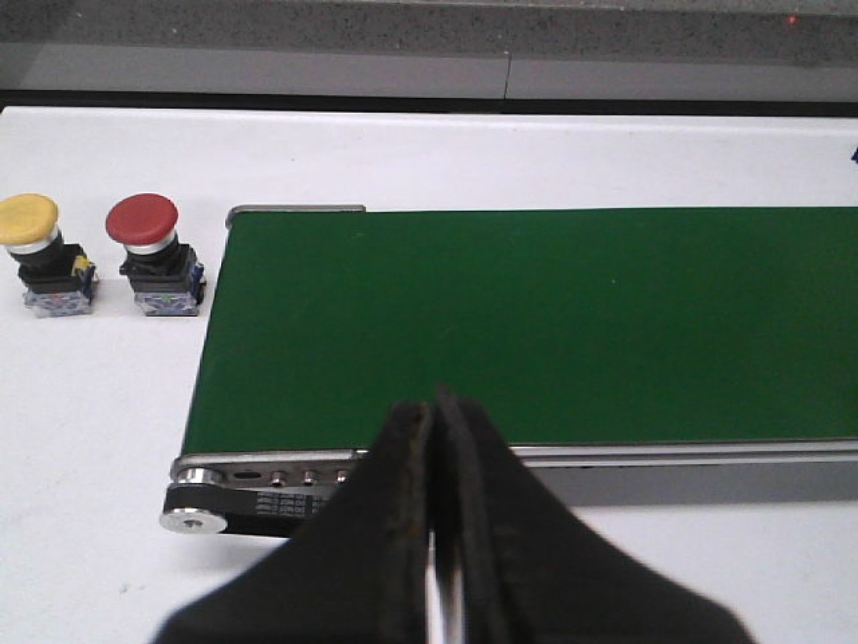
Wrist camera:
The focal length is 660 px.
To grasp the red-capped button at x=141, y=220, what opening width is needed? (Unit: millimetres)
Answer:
38
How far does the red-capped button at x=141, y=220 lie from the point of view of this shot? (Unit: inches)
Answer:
14
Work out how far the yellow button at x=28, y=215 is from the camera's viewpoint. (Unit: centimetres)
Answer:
37
